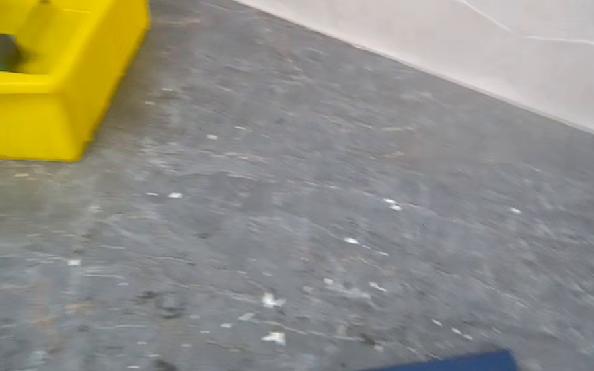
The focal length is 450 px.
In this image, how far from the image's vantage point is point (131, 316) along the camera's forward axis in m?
0.29

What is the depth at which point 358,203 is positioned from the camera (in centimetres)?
35.8

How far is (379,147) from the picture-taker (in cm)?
40.3

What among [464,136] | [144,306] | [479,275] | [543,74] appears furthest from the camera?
[543,74]

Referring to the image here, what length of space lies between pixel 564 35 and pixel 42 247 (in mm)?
497

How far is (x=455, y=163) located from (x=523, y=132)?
10.2 centimetres

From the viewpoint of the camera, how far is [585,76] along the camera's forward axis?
1.477 ft

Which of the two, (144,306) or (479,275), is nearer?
(144,306)

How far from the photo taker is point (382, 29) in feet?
1.76

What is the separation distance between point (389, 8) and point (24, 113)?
0.38 meters

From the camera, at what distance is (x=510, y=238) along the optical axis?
343mm

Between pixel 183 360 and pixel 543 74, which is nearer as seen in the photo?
pixel 183 360

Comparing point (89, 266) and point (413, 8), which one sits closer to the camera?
point (89, 266)

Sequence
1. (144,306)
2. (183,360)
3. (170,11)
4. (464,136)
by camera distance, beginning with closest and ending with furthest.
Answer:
(183,360) < (144,306) < (464,136) < (170,11)

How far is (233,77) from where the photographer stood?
1.501 feet

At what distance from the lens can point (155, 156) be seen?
380 mm

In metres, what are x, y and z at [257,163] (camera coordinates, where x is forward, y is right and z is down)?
(0.380, -0.030, -0.018)

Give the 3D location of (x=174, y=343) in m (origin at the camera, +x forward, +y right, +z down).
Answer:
(0.280, -0.069, 0.085)

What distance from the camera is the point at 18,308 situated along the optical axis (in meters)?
0.29

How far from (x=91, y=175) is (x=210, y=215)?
0.317ft

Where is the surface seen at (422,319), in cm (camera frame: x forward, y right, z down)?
(29.4, 8.3, 8.2)

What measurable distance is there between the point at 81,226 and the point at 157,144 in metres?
0.09

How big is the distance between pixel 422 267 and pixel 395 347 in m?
0.06
